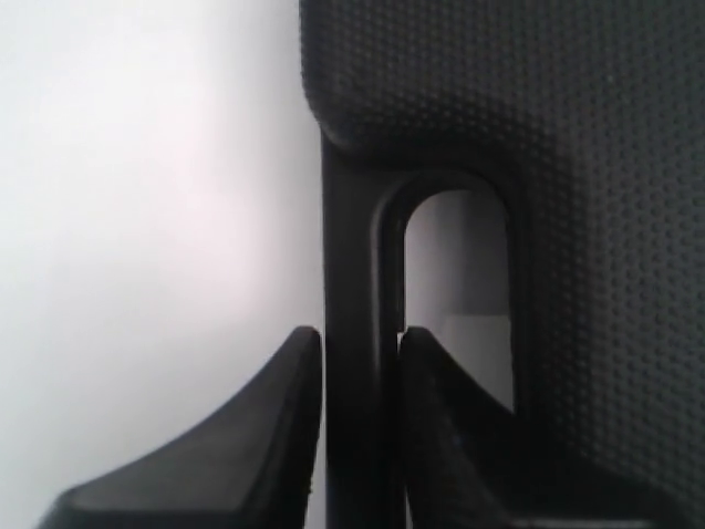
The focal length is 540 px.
Comparing the spot at (96, 386) and the spot at (361, 38), the smaller distance from the camera belongs to the spot at (361, 38).
The spot at (541, 143) sits 8.5 cm from the camera.
The camera depth at the spot at (553, 62) is 8.4 cm.
distance from the spot at (61, 314) to the spot at (361, 38) is roughly 13.6 cm
Looking at the spot at (573, 47) and the spot at (49, 383), the camera sits closer to the spot at (573, 47).
